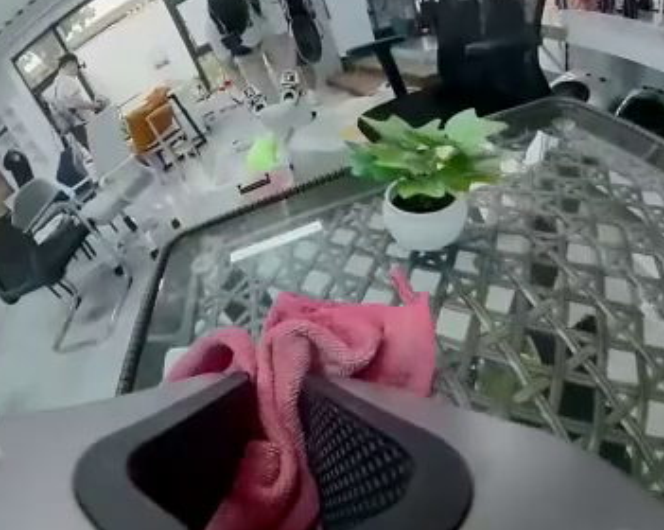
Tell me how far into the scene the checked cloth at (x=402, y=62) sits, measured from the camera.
I don't see the checked cloth anywhere in the frame.
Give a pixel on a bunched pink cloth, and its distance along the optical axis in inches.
(x=326, y=337), 4.2 in
